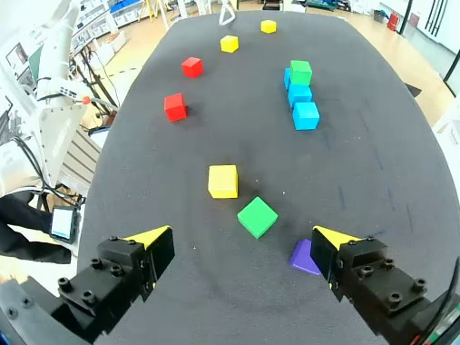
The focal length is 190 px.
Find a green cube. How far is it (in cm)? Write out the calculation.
Location: (257, 216)
Opposite edges: (246, 229), (269, 205)
Apparent span = sqrt((269 - 246)^2 + (229 - 205)^2) = 33 px
Physical span: about 3.3 cm
Depth = focal length * physical span / apparent span = 190 * 3.3 / 33 = 19.0 cm
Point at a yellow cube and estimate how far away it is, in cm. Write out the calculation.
Location: (224, 182)
Opposite edges: (208, 182), (238, 182)
Apparent span = 238 - 208 = 30 px
Physical span: about 3.3 cm
Depth = focal length * physical span / apparent span = 190 * 3.3 / 30 = 20.9 cm
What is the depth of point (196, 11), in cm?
260.9
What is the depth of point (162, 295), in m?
0.170
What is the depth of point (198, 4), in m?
2.116
